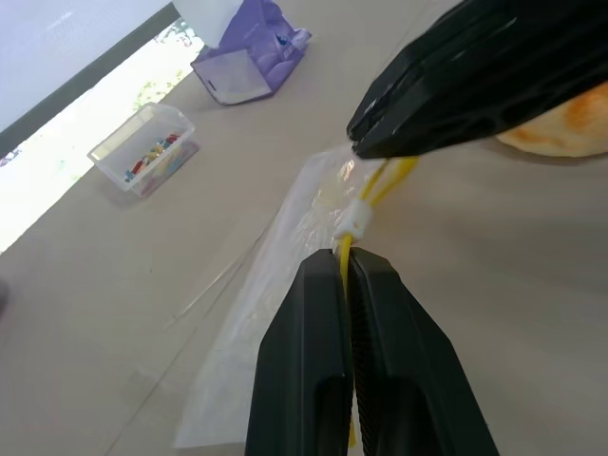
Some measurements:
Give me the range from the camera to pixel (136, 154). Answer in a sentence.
The z-distance from the camera to pixel (136, 154) is 16.3in.
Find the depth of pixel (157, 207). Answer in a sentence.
In this image, the depth of pixel (157, 207) is roughly 14.3in.
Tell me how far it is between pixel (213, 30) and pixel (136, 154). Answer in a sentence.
The segment joining pixel (213, 30) and pixel (136, 154) has a length of 6.1in.
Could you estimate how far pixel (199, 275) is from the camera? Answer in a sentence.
The distance between the lens and pixel (199, 275) is 10.4in.
